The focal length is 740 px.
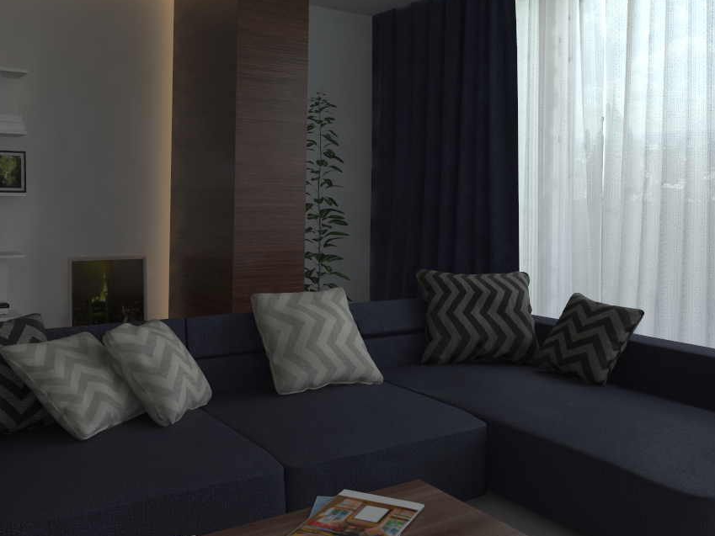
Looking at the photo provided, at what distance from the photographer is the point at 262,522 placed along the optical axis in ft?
5.98

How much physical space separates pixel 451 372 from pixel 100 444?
1.56 meters

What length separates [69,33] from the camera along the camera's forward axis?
468 cm

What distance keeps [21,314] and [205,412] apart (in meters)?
2.41

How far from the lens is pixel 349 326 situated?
3.25 meters

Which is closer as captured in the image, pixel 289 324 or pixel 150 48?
pixel 289 324

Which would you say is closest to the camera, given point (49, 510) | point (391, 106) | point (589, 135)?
point (49, 510)

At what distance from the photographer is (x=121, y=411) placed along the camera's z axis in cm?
259

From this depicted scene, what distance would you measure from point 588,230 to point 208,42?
251 centimetres

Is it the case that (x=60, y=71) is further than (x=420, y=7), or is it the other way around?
(x=420, y=7)

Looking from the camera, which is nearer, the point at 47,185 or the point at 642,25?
the point at 642,25

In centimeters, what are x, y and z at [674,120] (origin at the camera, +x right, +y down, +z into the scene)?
(162, -75, 369)

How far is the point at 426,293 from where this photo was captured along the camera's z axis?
12.2ft

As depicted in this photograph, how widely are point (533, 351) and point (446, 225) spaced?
5.48ft

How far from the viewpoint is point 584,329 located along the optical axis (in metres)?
3.31

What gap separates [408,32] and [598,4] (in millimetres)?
1700

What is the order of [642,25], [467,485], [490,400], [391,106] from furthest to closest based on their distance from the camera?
[391,106], [642,25], [490,400], [467,485]

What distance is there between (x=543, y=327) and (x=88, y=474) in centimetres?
226

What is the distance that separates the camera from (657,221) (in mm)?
3872

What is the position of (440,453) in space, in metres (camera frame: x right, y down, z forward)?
(0.29, 0.64, 2.63)

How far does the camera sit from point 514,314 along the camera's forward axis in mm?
3611

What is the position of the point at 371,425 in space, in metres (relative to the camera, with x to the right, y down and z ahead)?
(0.05, 0.55, 2.66)

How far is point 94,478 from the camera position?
7.06ft
